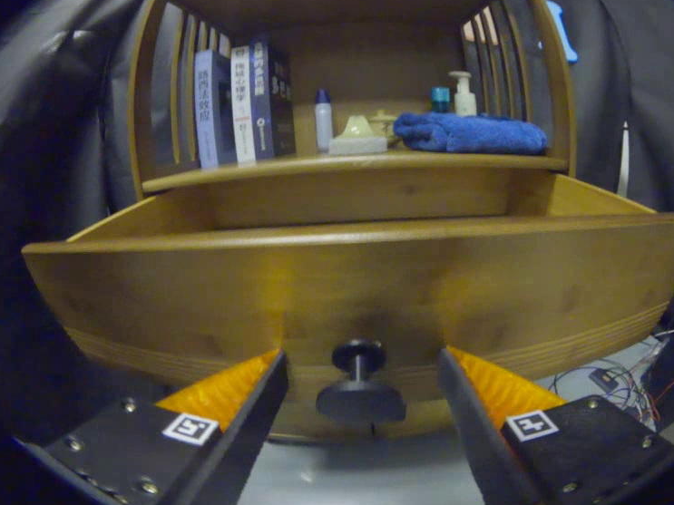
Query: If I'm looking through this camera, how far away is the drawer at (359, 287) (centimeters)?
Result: Its depth is about 12.7 centimeters.
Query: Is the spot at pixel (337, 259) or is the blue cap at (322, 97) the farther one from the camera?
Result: The blue cap at (322, 97) sits farther back.
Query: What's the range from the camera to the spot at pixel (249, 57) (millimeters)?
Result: The depth is 387 millimeters.
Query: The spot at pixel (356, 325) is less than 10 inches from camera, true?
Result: Yes.
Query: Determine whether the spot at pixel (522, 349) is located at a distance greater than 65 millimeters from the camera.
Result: Yes.
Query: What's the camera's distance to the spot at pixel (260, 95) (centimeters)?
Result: It's 42.0 centimeters away.
